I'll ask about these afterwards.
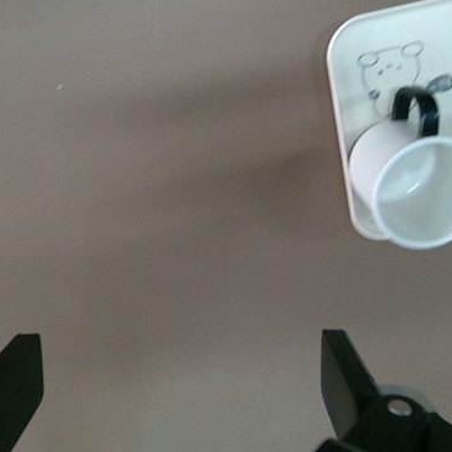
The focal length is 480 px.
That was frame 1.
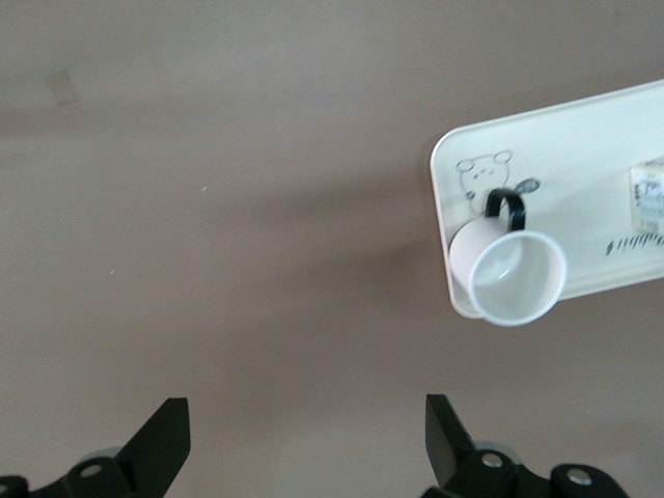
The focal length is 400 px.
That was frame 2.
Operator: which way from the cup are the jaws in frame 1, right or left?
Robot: Left.
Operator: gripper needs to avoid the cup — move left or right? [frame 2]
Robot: Left.
